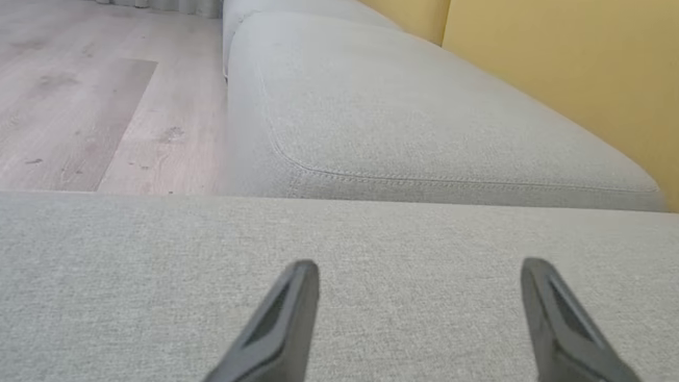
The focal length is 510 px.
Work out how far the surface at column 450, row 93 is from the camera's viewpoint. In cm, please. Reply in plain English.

From the viewpoint of this photo, the surface at column 450, row 93 is 78.1 centimetres away.

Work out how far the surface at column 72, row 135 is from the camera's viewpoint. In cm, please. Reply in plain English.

From the viewpoint of this photo, the surface at column 72, row 135 is 138.8 centimetres away.

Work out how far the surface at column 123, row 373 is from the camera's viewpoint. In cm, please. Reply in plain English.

From the viewpoint of this photo, the surface at column 123, row 373 is 19.5 centimetres away.

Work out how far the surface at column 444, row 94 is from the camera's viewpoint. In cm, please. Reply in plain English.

From the viewpoint of this photo, the surface at column 444, row 94 is 76.1 centimetres away.

